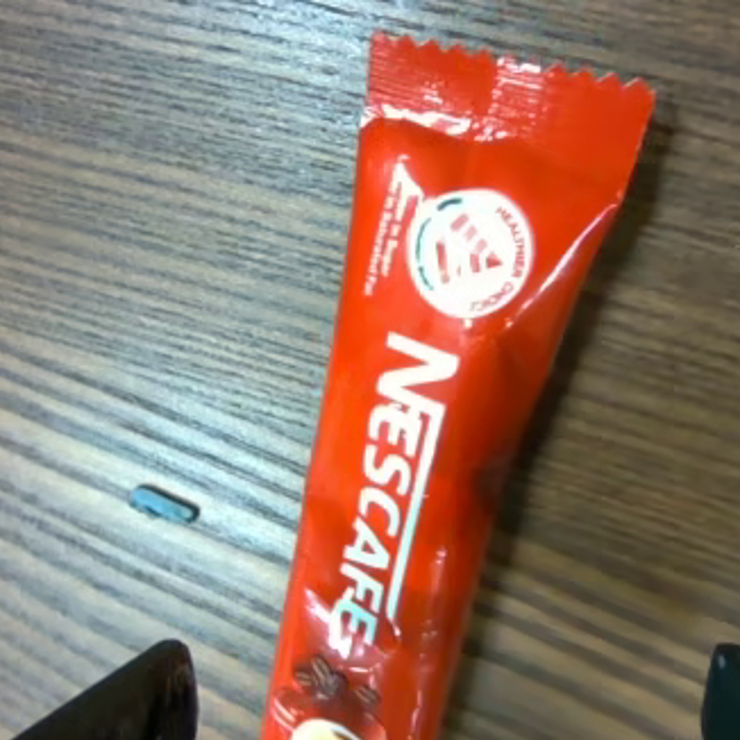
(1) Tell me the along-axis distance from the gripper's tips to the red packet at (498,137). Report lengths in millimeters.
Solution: 18 mm more.
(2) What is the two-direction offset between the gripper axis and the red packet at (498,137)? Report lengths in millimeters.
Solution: It's 6 mm to the right and 64 mm up.
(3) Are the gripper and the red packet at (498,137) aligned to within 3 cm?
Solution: No.
